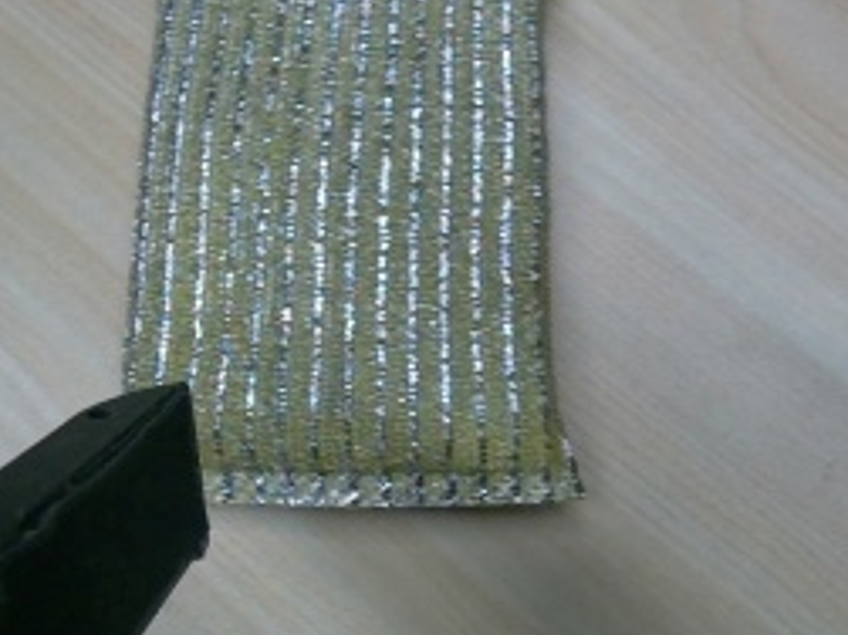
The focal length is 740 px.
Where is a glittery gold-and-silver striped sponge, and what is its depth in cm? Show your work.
Pixel: (342, 285)
Edges: (137, 244), (545, 226)
Apparent size = √((545 − 137)² + (244 − 226)²) = 408 px
True size ≈ 8.9 cm
Depth = focal length × true size / apparent size = 740 × 8.9 / 408 = 16.1 cm
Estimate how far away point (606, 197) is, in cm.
16.6
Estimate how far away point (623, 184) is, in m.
0.167
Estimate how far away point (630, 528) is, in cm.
14.9
